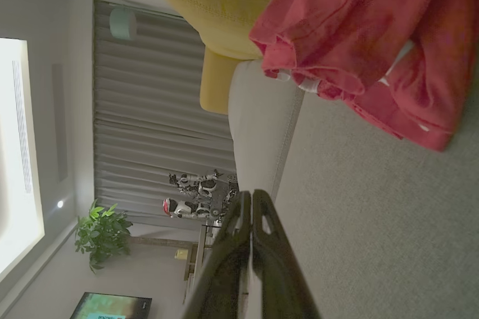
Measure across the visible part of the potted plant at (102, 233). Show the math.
Actual size ≈ 71.9 cm
Endpoints: (80, 251), (126, 215)
Size in pixels = √((126 − 80)² + (251 − 215)²) = 58 px
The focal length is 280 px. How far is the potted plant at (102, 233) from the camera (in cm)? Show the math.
Depth = focal length × actual size / size in pixels = 280 × 71.9 / 58 = 347.1 cm
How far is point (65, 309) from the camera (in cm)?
284.2
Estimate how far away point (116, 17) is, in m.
2.86
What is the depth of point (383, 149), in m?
0.20
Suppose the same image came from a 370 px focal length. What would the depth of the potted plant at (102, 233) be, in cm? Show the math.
Depth = focal length × actual size / size in pixels = 370 × 71.9 / 58 = 458.7 cm
